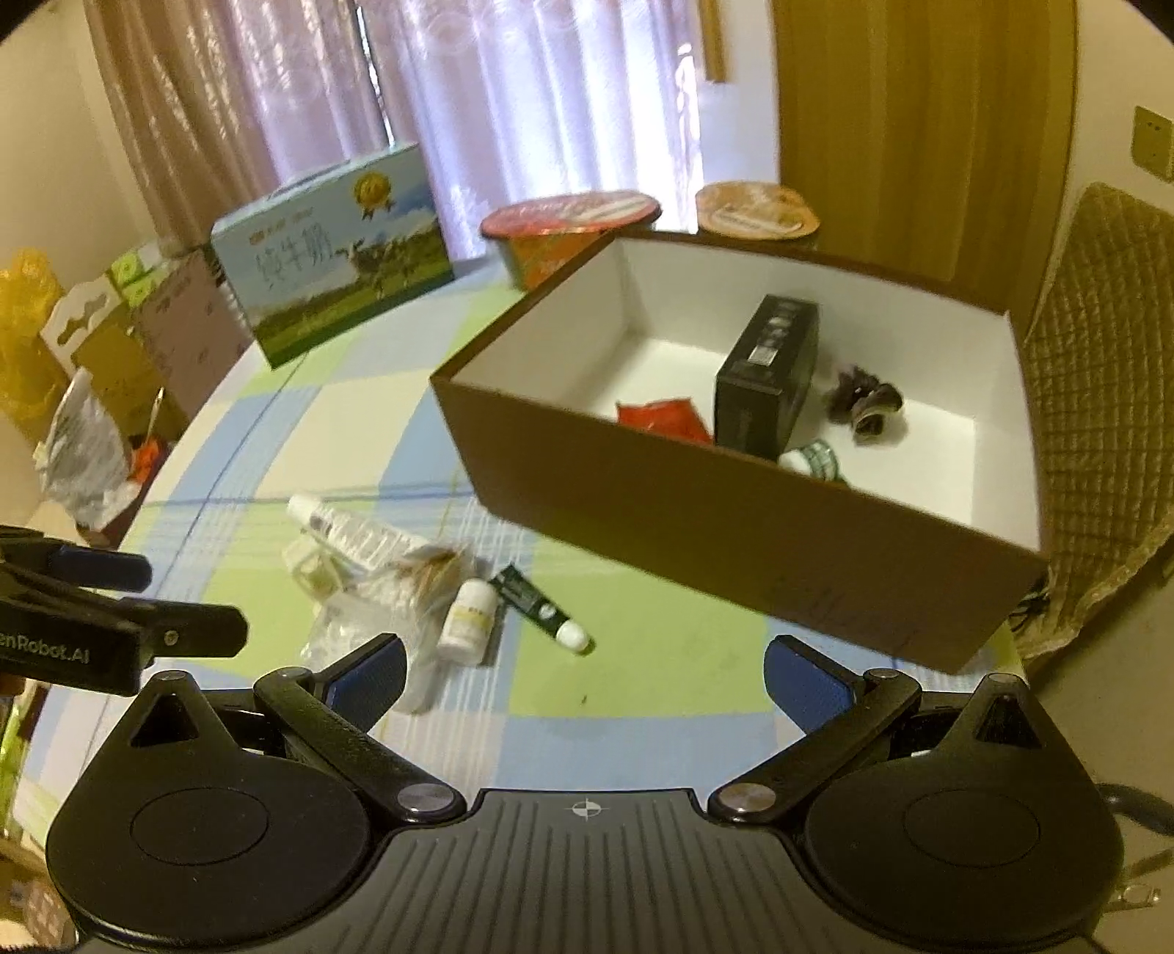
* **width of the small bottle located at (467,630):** 2.7 cm
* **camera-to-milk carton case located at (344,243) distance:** 55.2 cm
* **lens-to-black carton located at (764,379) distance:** 31.8 cm
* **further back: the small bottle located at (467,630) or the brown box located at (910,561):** the small bottle
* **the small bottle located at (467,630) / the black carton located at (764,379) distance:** 23.1 cm
